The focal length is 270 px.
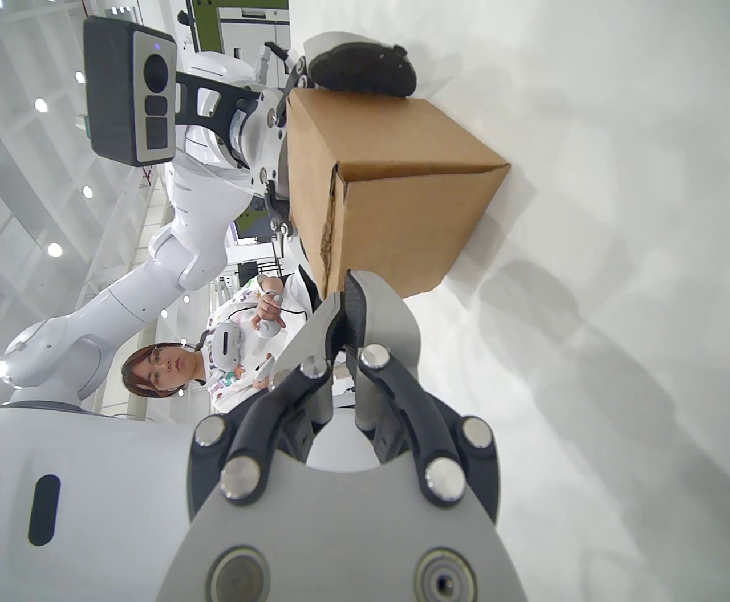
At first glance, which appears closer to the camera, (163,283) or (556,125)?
(556,125)

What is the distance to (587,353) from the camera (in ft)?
0.315

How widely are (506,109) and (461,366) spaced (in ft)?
0.475

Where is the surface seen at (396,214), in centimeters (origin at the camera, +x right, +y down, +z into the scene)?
(1.4, -2.8, 11.0)

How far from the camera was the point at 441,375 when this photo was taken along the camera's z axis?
8.12 inches

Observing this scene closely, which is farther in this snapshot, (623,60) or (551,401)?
(551,401)

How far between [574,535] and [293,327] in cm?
79.9

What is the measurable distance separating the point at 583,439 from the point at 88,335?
634 mm

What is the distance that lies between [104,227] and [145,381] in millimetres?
5064

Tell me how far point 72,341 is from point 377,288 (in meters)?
0.569

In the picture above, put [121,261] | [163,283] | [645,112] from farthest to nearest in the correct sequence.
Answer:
[121,261] > [163,283] > [645,112]

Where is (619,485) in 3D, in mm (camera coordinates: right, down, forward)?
(97, 77, 89)

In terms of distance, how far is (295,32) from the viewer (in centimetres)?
38.1

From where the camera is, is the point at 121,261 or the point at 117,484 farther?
the point at 121,261

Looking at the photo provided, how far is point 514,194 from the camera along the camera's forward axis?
114 mm

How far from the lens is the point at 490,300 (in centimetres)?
14.0

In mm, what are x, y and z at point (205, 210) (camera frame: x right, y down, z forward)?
(-210, -97, 355)

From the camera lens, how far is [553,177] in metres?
0.096

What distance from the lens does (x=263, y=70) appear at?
0.721 ft

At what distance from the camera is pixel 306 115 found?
11.8 centimetres

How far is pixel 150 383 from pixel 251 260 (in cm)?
393.9

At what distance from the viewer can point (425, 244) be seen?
132 millimetres

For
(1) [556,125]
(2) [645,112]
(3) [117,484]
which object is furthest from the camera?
(3) [117,484]
